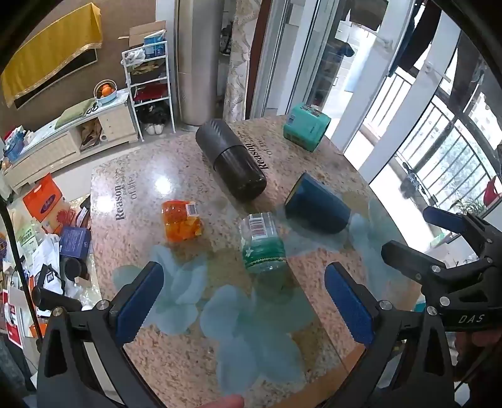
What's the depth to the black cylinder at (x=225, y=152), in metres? 0.334 metres.
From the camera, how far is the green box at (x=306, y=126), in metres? 0.409 metres.
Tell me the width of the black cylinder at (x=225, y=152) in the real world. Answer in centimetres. 6.9 centimetres.
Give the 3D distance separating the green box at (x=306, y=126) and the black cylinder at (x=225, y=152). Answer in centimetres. 21.3 centimetres.
